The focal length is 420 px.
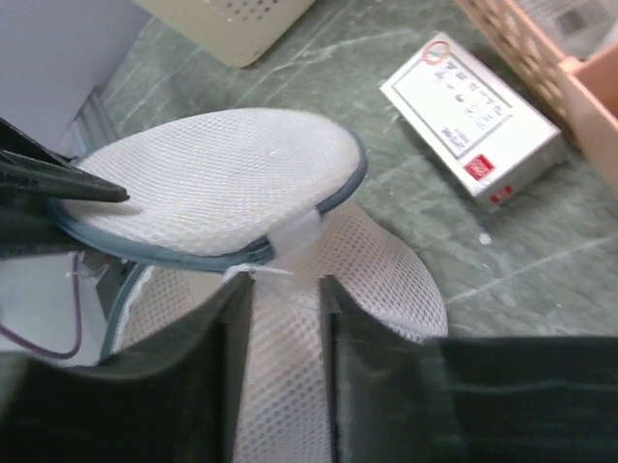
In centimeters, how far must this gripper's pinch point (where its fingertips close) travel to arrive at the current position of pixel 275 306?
2.4

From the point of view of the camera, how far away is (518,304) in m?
0.243

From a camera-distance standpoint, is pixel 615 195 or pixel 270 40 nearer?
pixel 615 195

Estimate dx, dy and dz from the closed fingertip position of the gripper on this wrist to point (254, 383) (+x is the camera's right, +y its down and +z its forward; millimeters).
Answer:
(-12, 39, 9)

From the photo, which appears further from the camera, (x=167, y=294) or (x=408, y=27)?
(x=408, y=27)

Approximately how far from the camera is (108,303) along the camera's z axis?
49.2 cm

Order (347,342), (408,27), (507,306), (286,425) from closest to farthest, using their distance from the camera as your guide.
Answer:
(347,342), (286,425), (507,306), (408,27)

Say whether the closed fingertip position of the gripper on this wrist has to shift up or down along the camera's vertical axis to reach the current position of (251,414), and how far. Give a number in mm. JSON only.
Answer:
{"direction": "down", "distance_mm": 51}

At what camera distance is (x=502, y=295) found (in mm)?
249

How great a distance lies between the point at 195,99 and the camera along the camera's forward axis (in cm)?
50.3

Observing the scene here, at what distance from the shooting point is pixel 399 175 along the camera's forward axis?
31.1cm

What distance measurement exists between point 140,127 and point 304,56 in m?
0.278

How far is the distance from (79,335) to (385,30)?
1.589 feet

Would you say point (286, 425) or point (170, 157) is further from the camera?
point (170, 157)

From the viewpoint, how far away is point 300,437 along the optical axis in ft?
0.547

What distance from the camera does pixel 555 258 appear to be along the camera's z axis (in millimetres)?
237

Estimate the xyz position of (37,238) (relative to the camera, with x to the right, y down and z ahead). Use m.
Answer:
(-0.112, 0.003, 0.169)

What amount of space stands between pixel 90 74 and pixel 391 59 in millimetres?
560

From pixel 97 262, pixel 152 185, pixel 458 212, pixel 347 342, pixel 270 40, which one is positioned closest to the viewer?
pixel 347 342

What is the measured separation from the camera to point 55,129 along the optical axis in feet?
2.327

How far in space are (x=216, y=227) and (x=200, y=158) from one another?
56 millimetres

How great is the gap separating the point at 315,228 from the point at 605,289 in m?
0.163

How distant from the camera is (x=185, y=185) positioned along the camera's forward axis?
0.184 m

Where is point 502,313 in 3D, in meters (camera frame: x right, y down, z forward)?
(0.113, 0.048, 0.246)

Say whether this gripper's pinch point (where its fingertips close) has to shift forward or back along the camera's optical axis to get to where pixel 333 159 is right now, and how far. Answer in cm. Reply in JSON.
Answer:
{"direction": "forward", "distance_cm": 4.4}

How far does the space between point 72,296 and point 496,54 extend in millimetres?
556

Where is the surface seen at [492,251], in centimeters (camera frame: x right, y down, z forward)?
(11.3, 1.2, 25.8)
